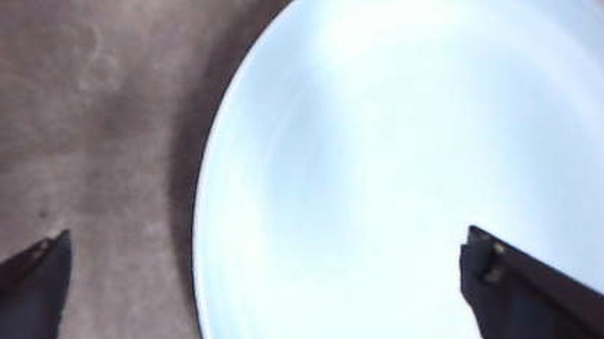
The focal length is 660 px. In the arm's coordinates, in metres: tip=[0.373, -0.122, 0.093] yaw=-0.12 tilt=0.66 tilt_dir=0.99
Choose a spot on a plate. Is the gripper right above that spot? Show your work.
Plate: pixel (448, 86)
Spot straight below the gripper: (184, 257)
Offset right in the picture ≈ 0.097 m
Offset up in the picture ≈ 0.061 m
Picture right, in the arm's axes = (cos(yaw), sin(yaw)) = (cos(-0.12), sin(-0.12)) = (0.993, -0.120)
Picture up, in the arm's axes = (-sin(yaw), cos(yaw)) = (0.120, 0.993)
Move = offset right × picture right + offset up × picture up = 0.097 × (0.993, -0.120) + 0.061 × (0.120, 0.993) = (0.104, 0.049) m
Target = tip + move = (0.373, -0.122) + (0.104, 0.049) = (0.477, -0.073) m
Length of the move = √(0.104² + 0.049²) = 0.115 m
Lined up (within 0.02 m)? 0.115 ≥ 0.02, so no
